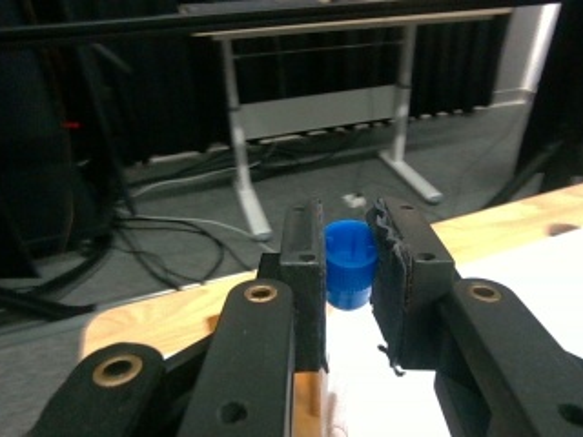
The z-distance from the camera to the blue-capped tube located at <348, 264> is 3.6 in.
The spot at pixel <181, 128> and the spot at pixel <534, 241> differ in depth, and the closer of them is the spot at pixel <534, 241>.
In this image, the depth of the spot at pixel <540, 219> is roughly 19.5 in.
